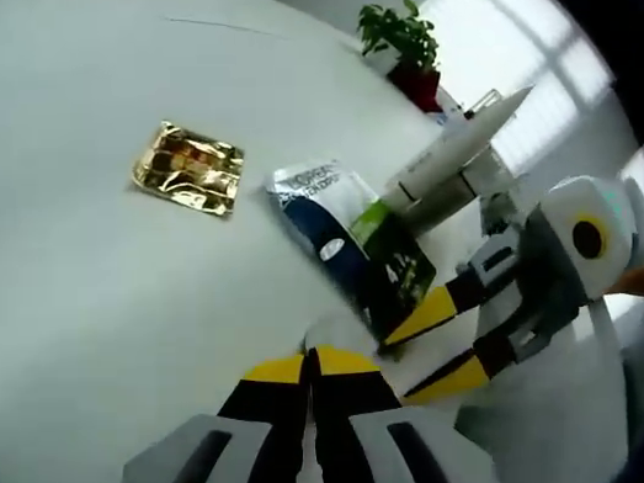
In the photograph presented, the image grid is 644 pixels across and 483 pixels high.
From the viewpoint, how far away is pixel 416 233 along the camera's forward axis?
25.4 cm

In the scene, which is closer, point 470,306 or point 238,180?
point 470,306

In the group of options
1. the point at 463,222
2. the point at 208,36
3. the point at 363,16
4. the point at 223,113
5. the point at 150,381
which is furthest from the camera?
the point at 363,16

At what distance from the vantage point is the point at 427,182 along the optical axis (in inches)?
8.52

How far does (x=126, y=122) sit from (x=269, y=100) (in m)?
0.150

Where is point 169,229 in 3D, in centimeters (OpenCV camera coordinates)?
(-7.6, -0.5, 11.5)

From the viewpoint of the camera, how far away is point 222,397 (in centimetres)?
9.3

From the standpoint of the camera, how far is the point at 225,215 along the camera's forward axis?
14.1 cm

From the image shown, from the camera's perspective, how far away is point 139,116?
13.0 centimetres

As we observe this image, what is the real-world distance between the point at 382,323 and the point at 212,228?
4.92 inches

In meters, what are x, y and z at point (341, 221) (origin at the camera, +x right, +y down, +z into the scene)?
(0.015, -0.015, 0.195)

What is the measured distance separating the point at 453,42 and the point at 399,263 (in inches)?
100.76

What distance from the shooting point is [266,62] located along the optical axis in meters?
0.289

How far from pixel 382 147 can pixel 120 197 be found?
331mm

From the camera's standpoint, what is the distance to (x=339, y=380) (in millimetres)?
77

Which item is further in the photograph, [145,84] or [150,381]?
[145,84]

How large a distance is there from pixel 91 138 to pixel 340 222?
0.598 ft

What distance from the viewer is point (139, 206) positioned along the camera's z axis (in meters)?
0.109

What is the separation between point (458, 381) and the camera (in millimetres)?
120

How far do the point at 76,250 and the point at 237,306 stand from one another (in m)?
0.084

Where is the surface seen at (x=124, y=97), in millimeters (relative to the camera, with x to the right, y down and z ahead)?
(-141, -103, 127)

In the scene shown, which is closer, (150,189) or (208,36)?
(150,189)

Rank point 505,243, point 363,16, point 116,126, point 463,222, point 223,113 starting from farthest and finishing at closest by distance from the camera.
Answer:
point 363,16 → point 463,222 → point 223,113 → point 505,243 → point 116,126
